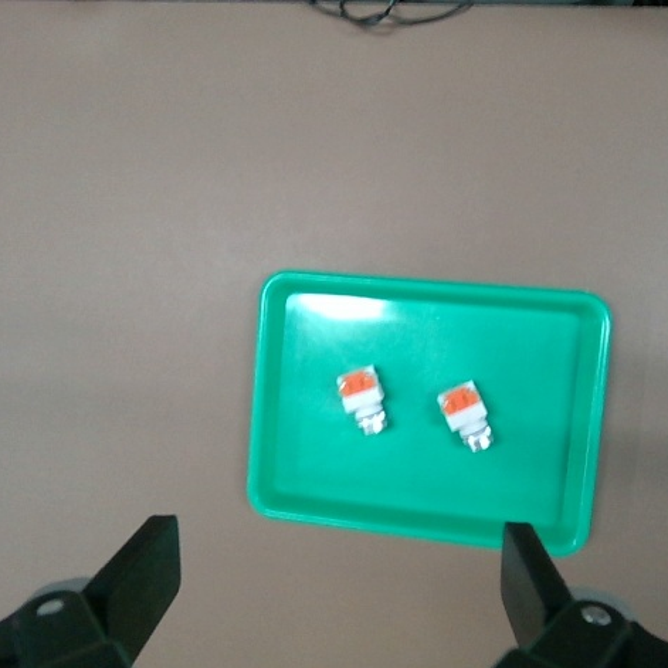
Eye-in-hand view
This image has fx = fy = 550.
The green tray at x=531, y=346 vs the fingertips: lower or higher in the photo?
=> higher
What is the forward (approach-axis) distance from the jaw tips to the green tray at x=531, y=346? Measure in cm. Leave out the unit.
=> 38.0
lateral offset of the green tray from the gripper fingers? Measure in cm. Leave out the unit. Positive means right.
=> 16.2
